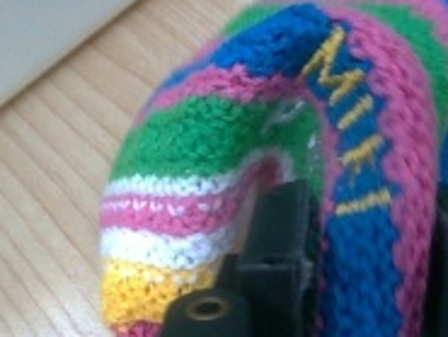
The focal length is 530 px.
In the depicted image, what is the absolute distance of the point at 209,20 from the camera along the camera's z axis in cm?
17.6

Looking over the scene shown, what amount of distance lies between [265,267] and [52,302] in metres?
0.094

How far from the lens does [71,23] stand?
0.168 metres

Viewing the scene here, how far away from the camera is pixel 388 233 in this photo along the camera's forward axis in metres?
0.071

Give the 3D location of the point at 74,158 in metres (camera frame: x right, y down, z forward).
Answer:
(-0.043, -0.002, 0.163)

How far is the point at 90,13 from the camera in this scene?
0.556 feet

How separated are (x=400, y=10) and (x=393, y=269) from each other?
4.8 centimetres

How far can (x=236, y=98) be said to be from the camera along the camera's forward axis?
85 millimetres

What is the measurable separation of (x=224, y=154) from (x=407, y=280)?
3.5cm

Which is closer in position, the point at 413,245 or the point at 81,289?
the point at 413,245

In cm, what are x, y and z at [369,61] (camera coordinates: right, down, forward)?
(2.1, -1.5, 7.4)

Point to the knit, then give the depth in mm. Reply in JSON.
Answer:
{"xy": [369, 214], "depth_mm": 72}

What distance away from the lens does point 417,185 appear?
71 millimetres

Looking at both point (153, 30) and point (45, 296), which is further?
point (153, 30)

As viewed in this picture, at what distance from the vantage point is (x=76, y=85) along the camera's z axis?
0.173 m

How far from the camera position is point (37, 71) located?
0.171m

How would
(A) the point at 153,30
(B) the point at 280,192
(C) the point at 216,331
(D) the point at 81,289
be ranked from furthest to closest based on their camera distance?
(A) the point at 153,30 > (D) the point at 81,289 > (B) the point at 280,192 > (C) the point at 216,331
